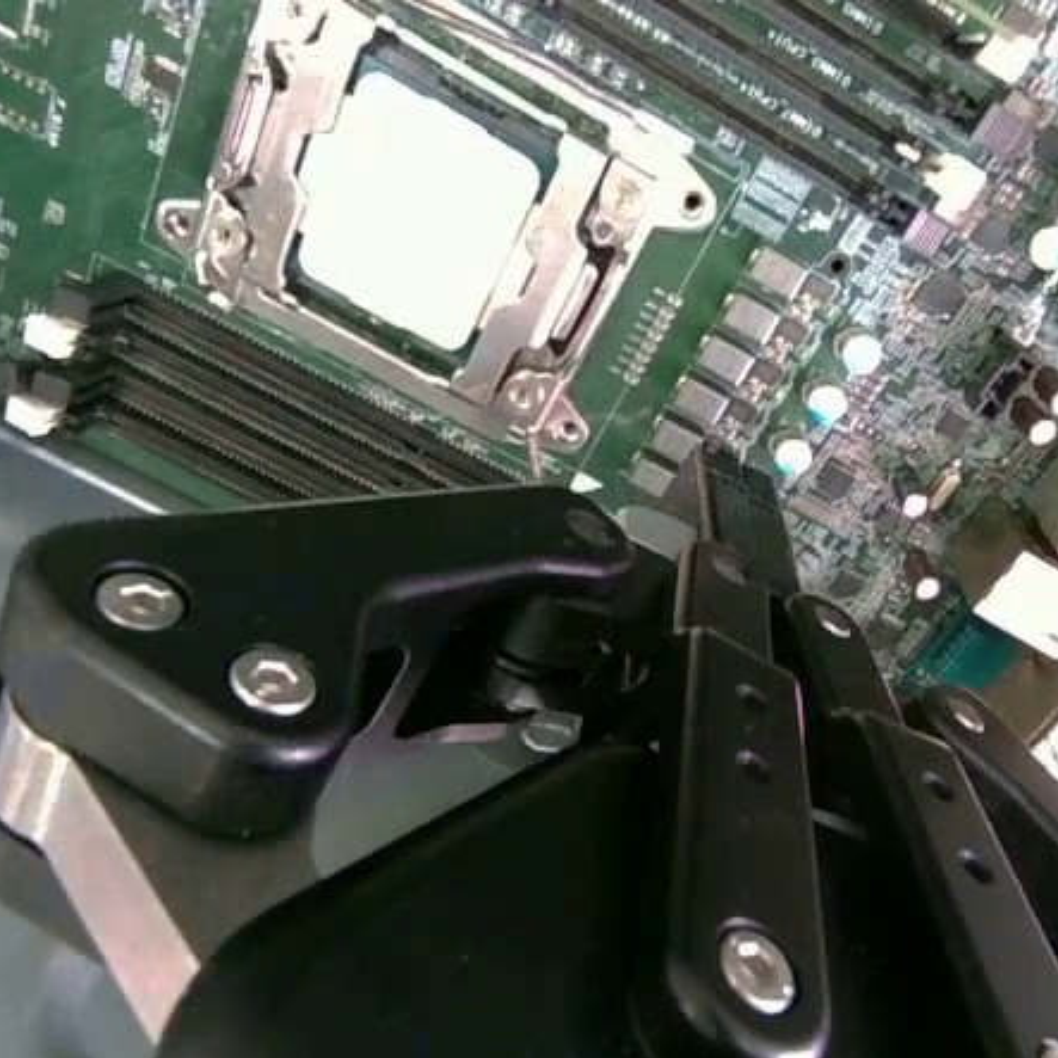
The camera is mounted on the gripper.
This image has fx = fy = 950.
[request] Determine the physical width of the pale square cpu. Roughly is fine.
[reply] approx. 43 mm
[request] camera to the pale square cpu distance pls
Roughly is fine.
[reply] approx. 186 mm
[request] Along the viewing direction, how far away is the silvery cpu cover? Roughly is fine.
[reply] approx. 191 mm
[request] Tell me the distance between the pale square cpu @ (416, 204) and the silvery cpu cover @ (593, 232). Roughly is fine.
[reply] approx. 35 mm
